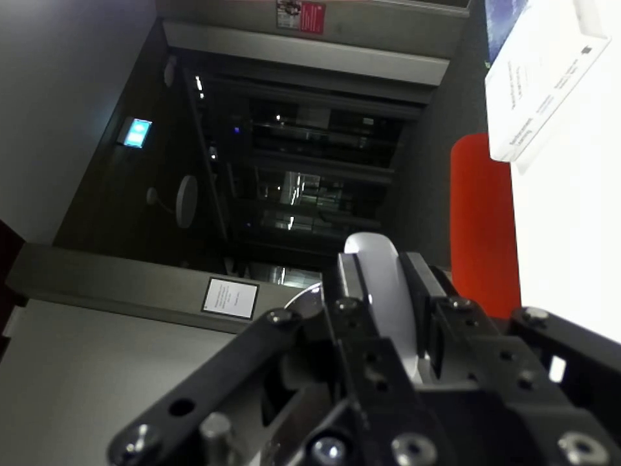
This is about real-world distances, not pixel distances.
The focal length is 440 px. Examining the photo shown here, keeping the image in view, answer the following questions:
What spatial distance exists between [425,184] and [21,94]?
3.066 meters

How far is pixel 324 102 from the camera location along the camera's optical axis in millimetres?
4650

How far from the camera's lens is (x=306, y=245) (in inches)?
255.33

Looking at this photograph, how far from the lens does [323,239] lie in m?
6.423

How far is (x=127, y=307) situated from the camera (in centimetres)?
263.5

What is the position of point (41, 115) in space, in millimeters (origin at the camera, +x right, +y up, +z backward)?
(-1606, 702, -2589)

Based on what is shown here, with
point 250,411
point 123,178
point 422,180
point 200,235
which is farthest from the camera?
point 200,235

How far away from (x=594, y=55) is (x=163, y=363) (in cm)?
265.0

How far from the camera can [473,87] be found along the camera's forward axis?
311.6 cm

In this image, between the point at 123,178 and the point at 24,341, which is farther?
the point at 123,178

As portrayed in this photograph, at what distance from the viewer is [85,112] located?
3028 millimetres

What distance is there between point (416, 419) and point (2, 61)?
2.838m

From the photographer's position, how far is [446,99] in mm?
3762

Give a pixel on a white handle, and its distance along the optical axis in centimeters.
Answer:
(382, 278), 15.4 centimeters

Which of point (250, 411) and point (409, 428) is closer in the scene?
point (409, 428)

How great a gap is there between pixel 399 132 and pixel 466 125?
214.1 centimetres

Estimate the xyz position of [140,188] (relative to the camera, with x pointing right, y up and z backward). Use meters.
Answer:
(-1.565, 0.408, -4.026)

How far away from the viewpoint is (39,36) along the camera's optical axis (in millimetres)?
2473
